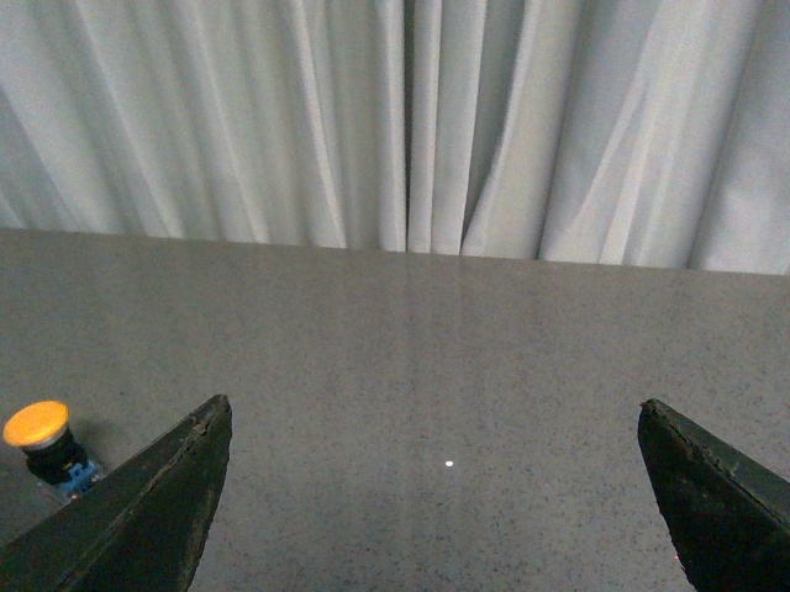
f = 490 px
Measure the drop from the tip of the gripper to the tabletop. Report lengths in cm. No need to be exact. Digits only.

23

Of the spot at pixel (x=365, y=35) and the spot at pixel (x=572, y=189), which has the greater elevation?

spot at pixel (x=365, y=35)

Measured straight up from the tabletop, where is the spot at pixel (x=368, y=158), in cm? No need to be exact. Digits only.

12

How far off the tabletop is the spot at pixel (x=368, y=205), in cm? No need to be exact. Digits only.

6

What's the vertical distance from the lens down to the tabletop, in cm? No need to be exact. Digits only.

31

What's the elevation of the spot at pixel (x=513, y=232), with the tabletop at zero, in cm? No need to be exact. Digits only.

3

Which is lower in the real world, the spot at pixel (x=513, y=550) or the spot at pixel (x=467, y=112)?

spot at pixel (x=513, y=550)

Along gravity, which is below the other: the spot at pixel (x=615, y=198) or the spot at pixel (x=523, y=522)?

spot at pixel (x=523, y=522)

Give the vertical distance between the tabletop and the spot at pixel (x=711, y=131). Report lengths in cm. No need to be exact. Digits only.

17

